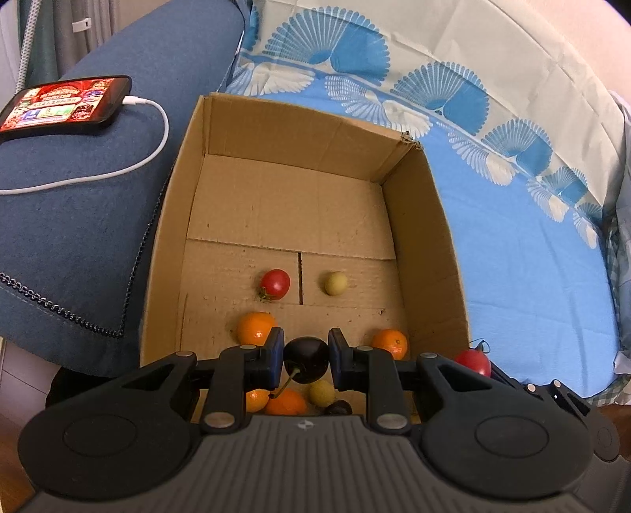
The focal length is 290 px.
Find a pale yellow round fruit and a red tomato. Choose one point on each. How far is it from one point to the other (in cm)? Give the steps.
Pale yellow round fruit: pixel (336, 283), depth ≈ 32.8 cm
Red tomato: pixel (275, 283), depth ≈ 30.3 cm
Offset in the image plane ≈ 6.6 cm
Depth offset = 32.8 - 30.3 = 2.5 cm
Straight-line distance = √(offset in the image plane² + depth offset²) = √(6.6² + 2.5²) = 7.1 cm
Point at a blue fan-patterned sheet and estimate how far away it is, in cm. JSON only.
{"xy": [513, 253], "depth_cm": 51.9}
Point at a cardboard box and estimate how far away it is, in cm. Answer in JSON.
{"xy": [430, 245], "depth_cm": 32.3}
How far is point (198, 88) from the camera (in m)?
0.33
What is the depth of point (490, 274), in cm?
47.2
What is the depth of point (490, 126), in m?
0.61
